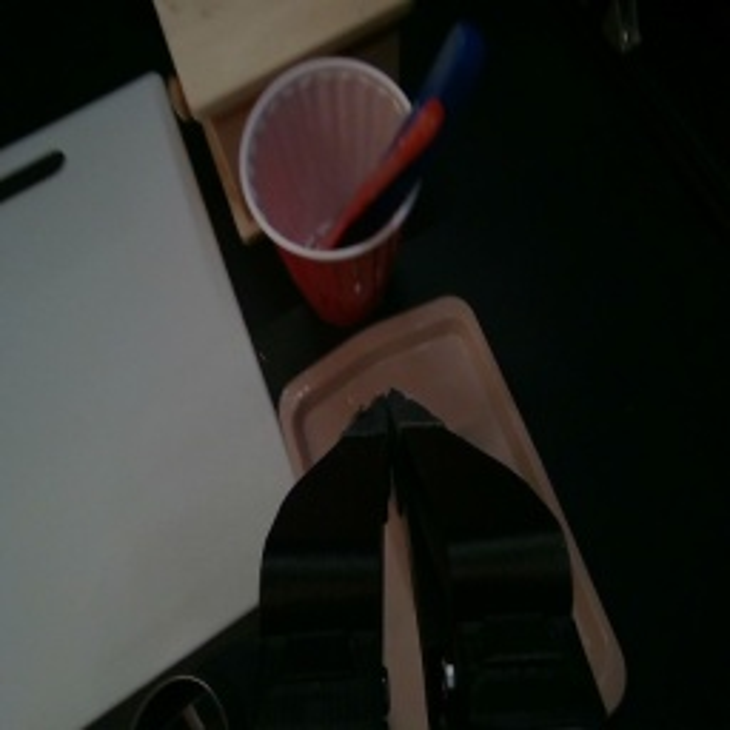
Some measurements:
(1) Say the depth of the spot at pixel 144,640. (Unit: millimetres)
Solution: 275 millimetres
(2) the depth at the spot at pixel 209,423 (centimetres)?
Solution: 31.2 centimetres
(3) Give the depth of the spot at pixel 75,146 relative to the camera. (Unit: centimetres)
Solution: 38.5 centimetres
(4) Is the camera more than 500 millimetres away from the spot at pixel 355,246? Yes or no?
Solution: No
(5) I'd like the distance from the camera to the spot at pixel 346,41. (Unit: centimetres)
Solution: 27.2 centimetres
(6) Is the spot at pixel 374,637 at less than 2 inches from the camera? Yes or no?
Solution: No
